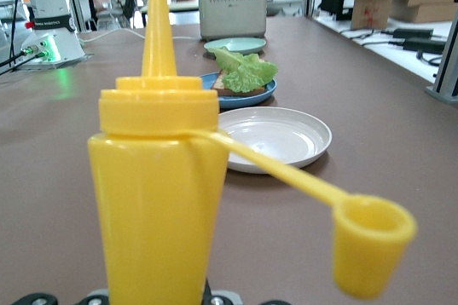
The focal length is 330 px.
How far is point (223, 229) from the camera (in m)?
0.358
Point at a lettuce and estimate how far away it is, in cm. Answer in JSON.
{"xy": [250, 72], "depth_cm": 69.1}
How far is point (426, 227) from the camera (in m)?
0.340
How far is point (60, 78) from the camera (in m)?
0.946
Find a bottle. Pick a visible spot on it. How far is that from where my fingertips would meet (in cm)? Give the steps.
Where the fingertips would meet: pixel (176, 279), depth ≈ 16.4 cm
Bottle: pixel (159, 178), depth ≈ 8.9 cm
Ahead = object depth - fingertip depth = 8.9 - 16.4 = -7.5 cm
Right of the fingertips ≈ 0.0 cm
Down from the fingertips ≈ -5.5 cm
Straight-line distance = sqrt(ahead^2 + right^2 + down^2) = sqrt((-7.5)^2 + 0.0^2 + (-5.5)^2) = 9.3 cm
